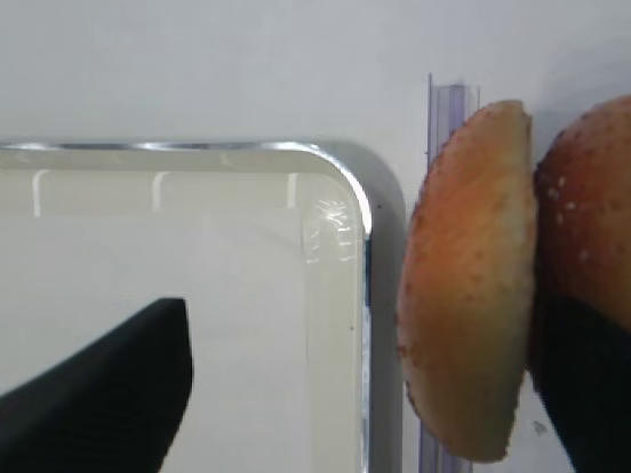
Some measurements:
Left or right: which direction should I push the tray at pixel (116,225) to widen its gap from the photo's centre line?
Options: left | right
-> left
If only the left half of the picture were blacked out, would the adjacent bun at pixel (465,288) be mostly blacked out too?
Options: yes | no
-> no
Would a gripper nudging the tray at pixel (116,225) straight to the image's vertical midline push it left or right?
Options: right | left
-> right
